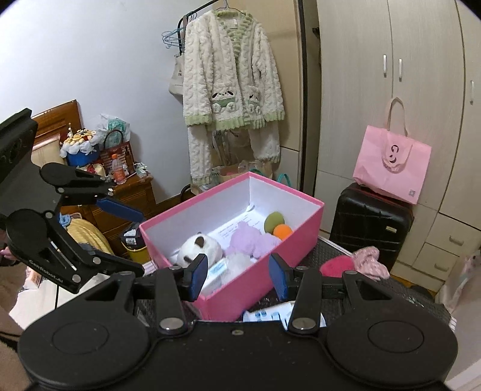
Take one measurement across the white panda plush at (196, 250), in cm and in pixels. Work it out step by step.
Actual span ~ 7.9 cm
Endpoints: (179, 250), (222, 250)
Apparent span = 222 - 179 = 43 px
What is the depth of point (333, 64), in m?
0.806
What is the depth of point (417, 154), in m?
0.661
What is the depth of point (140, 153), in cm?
145.4
